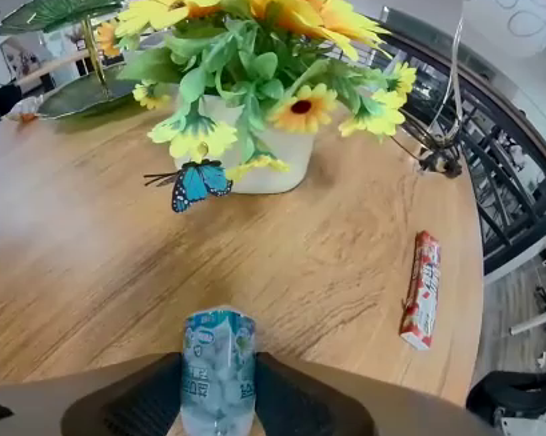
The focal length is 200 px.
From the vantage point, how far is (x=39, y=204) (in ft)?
0.398

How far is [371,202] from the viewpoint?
0.217 meters

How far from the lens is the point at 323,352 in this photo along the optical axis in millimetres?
112

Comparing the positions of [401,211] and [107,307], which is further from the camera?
[401,211]

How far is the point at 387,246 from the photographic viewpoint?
0.184m

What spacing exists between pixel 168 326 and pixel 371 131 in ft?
0.520

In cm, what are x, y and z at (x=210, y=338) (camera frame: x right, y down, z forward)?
(-2.7, 5.6, 8.0)

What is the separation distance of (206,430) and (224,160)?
0.169 m

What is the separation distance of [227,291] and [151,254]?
61 mm

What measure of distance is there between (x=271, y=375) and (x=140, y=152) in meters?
0.236

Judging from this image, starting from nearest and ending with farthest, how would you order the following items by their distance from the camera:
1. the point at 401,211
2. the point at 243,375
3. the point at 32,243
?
the point at 243,375 → the point at 32,243 → the point at 401,211

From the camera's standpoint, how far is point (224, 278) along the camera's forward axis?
12.7 cm

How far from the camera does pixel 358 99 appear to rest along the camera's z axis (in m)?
0.104

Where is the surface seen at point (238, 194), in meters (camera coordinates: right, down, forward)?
(-0.029, -0.021, 0.177)

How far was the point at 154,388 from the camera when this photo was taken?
0.051 metres

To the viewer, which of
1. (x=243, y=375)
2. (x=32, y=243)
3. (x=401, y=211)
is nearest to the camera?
(x=243, y=375)

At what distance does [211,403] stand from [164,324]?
55 mm

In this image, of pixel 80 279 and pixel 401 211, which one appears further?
pixel 401 211

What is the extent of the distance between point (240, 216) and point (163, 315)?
0.095m

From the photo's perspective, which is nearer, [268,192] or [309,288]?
[309,288]

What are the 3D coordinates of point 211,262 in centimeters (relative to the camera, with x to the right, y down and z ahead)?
(-4.1, 3.0, 13.2)

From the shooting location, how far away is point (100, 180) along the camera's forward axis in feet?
0.513

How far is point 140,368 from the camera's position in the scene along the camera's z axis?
0.182ft
